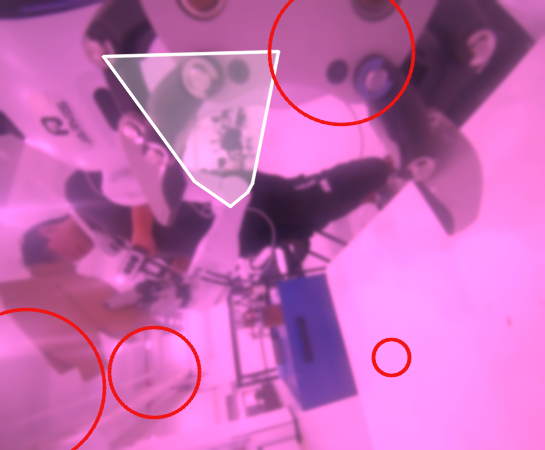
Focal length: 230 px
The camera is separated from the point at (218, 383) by 6.52 meters.
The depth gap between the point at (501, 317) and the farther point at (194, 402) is 6.04 meters.
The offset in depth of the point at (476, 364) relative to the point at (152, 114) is 0.18 meters.
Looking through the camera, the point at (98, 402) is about 4.92 meters away.
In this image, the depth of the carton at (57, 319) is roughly 0.29 meters.
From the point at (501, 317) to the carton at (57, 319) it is 0.53 meters.
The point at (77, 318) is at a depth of 0.31 meters.
